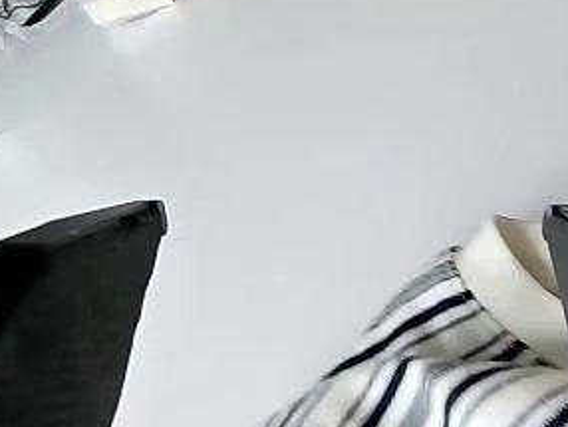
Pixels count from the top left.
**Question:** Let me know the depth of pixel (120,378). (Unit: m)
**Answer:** 0.088 metres.

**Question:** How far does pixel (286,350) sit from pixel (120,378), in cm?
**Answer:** It comes to 12.7 centimetres.

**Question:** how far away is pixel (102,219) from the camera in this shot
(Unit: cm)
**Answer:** I'd say 8.7 centimetres.

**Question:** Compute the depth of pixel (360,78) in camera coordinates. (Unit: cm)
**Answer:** Estimated at 30.2 centimetres.

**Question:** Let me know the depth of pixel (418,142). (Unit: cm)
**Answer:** Estimated at 24.4 centimetres.

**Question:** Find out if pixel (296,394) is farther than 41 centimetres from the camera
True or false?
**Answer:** False

